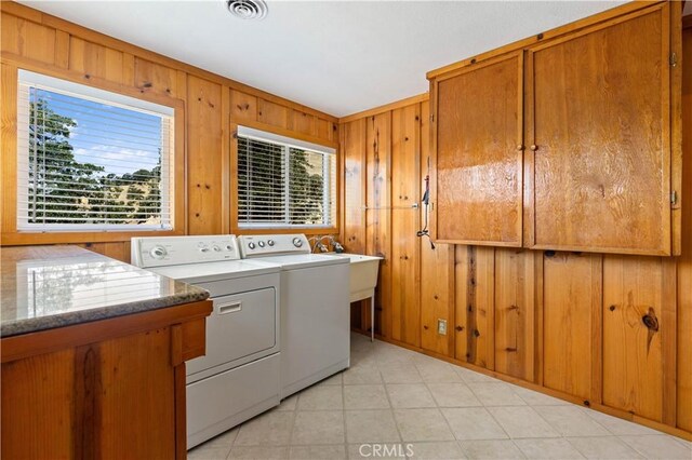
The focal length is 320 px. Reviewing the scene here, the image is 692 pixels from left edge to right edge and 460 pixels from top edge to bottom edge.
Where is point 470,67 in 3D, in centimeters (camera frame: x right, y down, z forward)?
(88, -114, 222)

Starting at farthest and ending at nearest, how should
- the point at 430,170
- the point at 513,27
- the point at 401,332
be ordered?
1. the point at 401,332
2. the point at 430,170
3. the point at 513,27

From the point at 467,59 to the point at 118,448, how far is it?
8.65 feet

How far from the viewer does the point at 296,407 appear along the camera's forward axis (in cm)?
202

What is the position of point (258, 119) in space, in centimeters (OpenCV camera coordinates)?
(-75, -95, 272)

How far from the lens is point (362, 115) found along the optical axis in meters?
3.26

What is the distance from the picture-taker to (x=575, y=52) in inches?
72.2

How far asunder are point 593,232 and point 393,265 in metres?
1.65

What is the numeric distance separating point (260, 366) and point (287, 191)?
64.8 inches

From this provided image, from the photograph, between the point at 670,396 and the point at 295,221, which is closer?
the point at 670,396

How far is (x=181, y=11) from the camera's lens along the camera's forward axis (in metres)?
1.70

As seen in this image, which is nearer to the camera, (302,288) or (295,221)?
(302,288)

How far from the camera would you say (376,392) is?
2.19 meters

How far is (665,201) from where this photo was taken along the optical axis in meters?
1.57

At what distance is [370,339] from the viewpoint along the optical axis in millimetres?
3186

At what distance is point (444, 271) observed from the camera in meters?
2.70

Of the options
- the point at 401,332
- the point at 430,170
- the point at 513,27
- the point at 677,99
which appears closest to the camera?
the point at 677,99

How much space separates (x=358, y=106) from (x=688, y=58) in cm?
225

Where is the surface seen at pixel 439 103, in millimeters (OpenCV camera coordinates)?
(709, -963, 2396)

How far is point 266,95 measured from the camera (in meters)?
2.75

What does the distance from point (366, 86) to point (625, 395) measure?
9.06 ft

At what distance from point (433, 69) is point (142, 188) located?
7.31ft

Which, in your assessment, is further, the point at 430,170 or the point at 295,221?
the point at 295,221
